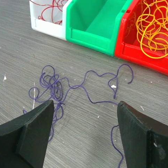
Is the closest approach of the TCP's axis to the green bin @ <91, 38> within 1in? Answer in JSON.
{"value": false}
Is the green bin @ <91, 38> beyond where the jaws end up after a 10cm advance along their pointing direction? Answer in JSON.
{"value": true}
